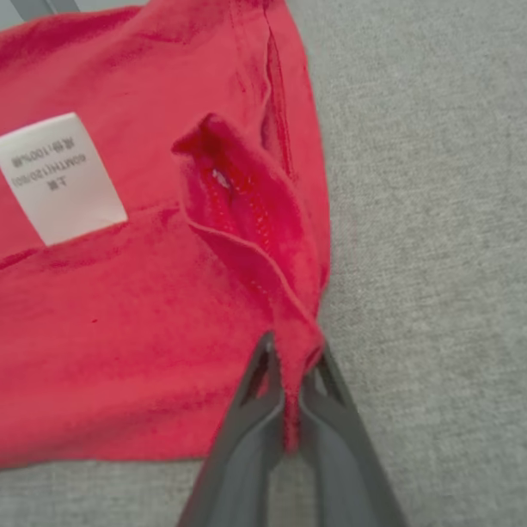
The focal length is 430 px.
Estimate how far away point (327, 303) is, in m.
0.113
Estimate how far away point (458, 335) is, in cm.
10.1
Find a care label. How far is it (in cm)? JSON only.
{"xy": [58, 177], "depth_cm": 12.1}
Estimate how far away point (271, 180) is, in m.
0.115
